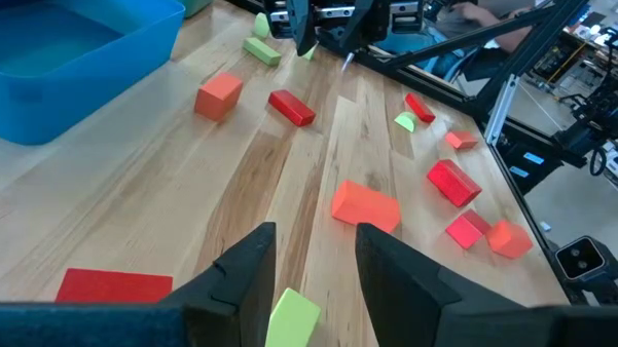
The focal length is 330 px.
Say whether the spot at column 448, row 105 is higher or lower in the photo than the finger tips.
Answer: higher
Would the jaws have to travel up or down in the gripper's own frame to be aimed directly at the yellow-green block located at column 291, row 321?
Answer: down
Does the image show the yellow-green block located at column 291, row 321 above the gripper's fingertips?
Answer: no
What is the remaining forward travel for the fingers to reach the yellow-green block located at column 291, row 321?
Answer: 8.1 cm
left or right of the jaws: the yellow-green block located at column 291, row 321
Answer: left
